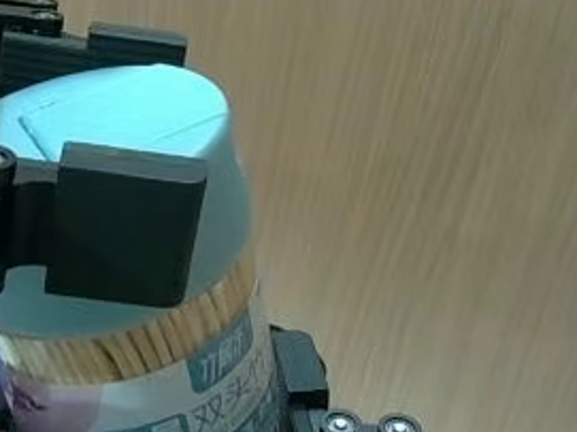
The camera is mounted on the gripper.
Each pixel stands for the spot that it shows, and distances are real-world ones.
Compute the norm of the vector from point (262, 122) to point (88, 250). A rough figure will do.
=> approx. 46 centimetres
Which is nearest the camera out of point (88, 250) and point (388, 98)?
=> point (88, 250)
Tell me the distance between point (182, 203) and point (343, 141). A rough figure will do.
=> approx. 45 centimetres
Along the viewing direction, how far away is point (343, 141)? A rough figure will do.
=> approx. 54 centimetres
